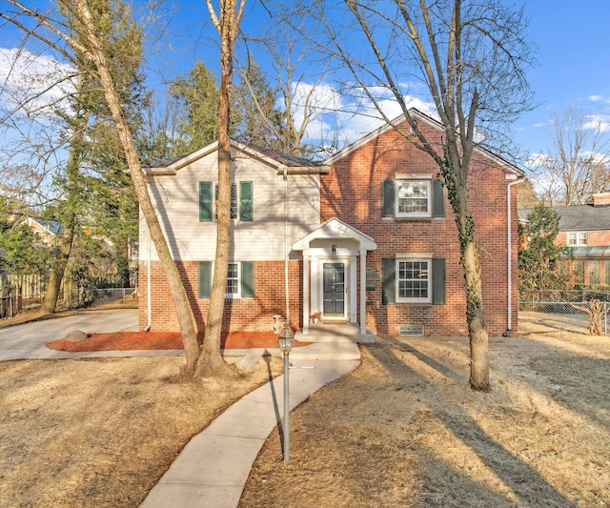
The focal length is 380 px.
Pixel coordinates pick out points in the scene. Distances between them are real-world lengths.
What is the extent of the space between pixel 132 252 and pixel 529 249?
73.0ft

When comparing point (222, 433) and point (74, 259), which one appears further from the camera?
point (74, 259)

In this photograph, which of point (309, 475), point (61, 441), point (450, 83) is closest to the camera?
point (309, 475)

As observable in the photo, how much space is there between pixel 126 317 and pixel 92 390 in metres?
9.03

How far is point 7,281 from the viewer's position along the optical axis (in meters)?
19.0

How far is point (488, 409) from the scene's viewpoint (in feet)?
19.0

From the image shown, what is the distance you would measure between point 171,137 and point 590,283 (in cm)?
2793

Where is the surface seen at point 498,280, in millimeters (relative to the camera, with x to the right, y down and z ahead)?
(5801, 802, 11539)

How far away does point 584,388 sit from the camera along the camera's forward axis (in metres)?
6.81

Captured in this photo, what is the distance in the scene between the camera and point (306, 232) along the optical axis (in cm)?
1191

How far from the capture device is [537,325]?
13430 mm

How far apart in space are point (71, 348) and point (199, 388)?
17.4ft

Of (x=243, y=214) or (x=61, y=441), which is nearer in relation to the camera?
(x=61, y=441)

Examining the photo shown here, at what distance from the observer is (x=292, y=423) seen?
535cm

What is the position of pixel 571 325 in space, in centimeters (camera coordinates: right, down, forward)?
(930, 249, 1340)

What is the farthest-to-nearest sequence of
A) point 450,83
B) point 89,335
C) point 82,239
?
1. point 82,239
2. point 89,335
3. point 450,83

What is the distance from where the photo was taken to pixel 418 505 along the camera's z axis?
11.2 feet

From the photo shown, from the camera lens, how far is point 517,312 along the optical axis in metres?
11.6

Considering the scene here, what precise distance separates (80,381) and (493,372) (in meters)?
7.94

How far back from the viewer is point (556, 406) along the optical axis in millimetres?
5949

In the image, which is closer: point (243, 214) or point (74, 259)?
point (243, 214)

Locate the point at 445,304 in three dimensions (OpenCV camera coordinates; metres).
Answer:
(4.28, 1.54, 11.68)

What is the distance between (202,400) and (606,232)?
3175 centimetres
